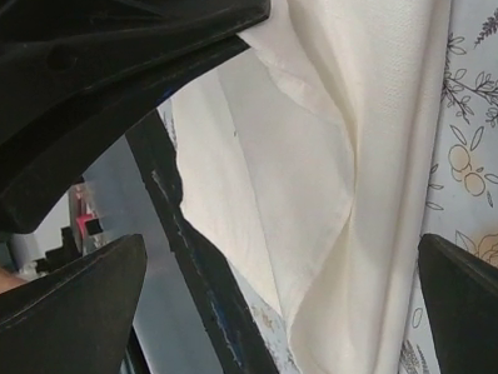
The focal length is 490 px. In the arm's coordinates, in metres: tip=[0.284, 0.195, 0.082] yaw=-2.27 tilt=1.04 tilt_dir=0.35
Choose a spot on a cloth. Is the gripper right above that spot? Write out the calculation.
Cloth: at (304, 138)
Where the gripper would land: (431, 193)
Gap right in the image ≈ -0.077 m
Gap up in the image ≈ 0.000 m
Image right, in the arm's axes = (cos(yaw), sin(yaw)) = (cos(-2.27), sin(-2.27)) = (-0.644, -0.765)
Image up, in the arm's axes = (-sin(yaw), cos(yaw)) = (0.765, -0.644)
Move = gap right × image right + gap up × image up = -0.077 × (-0.644, -0.765) + 0.000 × (0.765, -0.644) = (0.050, 0.059) m
Target = tip + move = (0.284, 0.195) + (0.050, 0.059) = (0.334, 0.254) m
Length of the move = √(0.050² + 0.059²) = 0.077 m
Lined up (within 0.02 m)? 0.077 ≥ 0.02, so no
